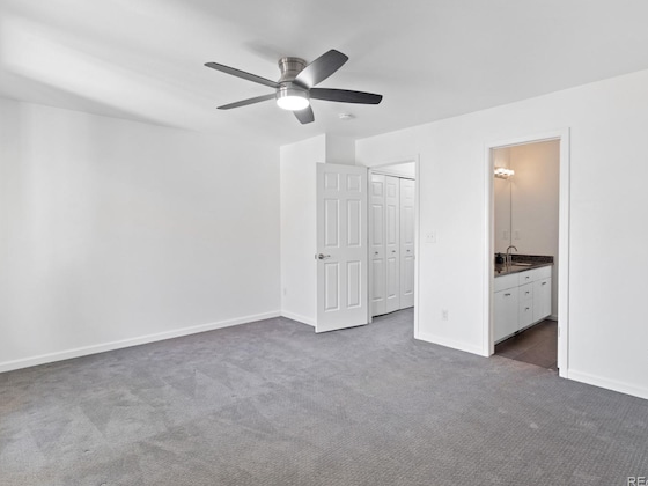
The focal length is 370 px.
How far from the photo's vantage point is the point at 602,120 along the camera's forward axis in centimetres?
291

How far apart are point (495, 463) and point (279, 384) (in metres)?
1.71

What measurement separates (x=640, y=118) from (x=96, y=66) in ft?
13.3

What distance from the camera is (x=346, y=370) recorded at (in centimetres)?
337

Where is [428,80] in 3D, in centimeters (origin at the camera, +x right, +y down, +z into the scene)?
(84, -129, 294)

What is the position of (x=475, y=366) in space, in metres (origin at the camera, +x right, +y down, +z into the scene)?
(1.41, 1.15, 3.43)

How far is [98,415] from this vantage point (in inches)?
104

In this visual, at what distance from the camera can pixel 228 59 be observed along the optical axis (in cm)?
260

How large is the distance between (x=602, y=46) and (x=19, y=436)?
4498 mm

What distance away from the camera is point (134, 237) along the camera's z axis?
4248mm

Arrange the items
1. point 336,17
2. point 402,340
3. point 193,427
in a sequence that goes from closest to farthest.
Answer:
point 336,17, point 193,427, point 402,340

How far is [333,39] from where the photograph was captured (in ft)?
7.55

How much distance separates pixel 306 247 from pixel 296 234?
266mm

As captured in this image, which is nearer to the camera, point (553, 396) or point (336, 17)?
point (336, 17)

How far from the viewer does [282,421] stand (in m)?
2.52

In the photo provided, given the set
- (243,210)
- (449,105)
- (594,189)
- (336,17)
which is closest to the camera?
(336,17)

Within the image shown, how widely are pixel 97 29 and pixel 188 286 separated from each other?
302cm

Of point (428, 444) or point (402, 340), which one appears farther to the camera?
point (402, 340)

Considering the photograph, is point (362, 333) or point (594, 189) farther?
point (362, 333)

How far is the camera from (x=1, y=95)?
11.2ft

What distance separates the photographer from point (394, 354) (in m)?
3.78

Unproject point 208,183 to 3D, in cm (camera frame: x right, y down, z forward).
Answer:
(-147, -76, 478)

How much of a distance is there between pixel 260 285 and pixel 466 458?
3673 mm
